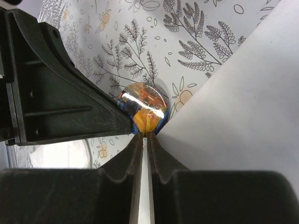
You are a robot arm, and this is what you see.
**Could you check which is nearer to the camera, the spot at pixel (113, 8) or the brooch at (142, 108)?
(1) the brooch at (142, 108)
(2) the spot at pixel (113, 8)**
1

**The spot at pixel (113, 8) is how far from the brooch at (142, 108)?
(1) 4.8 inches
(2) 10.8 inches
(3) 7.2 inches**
1

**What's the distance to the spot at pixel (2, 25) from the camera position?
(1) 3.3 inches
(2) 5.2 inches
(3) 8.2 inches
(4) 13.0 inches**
2

